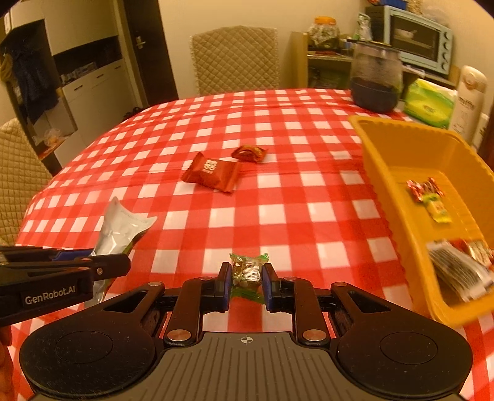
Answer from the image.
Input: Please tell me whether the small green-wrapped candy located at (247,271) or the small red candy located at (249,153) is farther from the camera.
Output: The small red candy
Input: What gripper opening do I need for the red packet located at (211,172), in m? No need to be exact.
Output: Approx. 0.04 m
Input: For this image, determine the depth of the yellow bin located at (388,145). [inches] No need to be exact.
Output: Approx. 11 in
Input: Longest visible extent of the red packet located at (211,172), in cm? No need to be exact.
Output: Approx. 7 cm
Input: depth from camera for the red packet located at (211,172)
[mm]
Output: Approx. 278 mm
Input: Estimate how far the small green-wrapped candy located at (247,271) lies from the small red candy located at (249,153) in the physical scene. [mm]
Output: Approx. 213 mm
